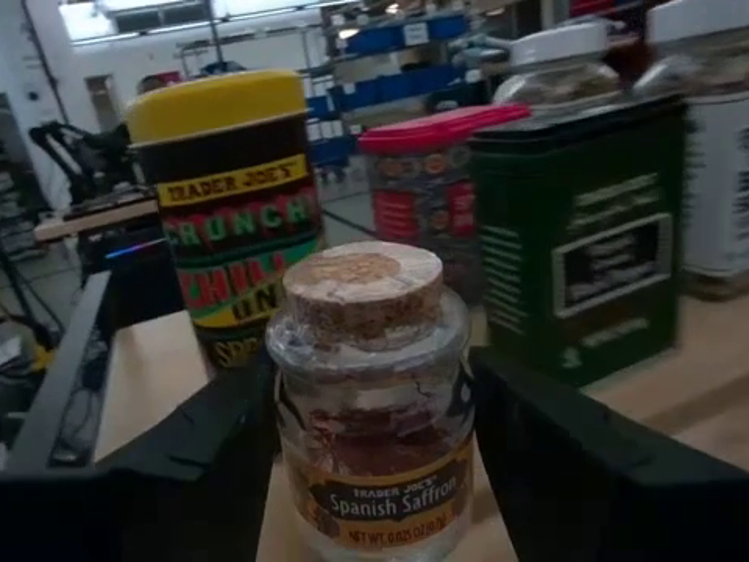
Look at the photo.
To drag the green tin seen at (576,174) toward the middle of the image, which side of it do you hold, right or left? left
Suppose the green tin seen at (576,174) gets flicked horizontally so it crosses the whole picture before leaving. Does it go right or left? left
